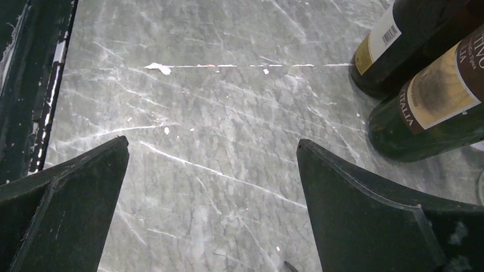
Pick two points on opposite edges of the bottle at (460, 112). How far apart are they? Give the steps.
Physical span ≈ 6.9 cm
Edges: (427, 67), (480, 140)
Span in the image = √((480 − 427)² + (140 − 67)²) = 90 px
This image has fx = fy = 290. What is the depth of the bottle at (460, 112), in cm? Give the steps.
Distance from the camera = focal length × physical span ÷ span in the image = 290 × 6.9 ÷ 90 = 22.2 cm
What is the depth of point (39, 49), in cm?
37.1
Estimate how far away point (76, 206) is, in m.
0.10
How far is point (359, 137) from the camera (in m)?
0.34
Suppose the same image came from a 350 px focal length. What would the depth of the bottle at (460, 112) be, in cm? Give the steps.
Distance from the camera = focal length × physical span ÷ span in the image = 350 × 6.9 ÷ 90 = 26.8 cm
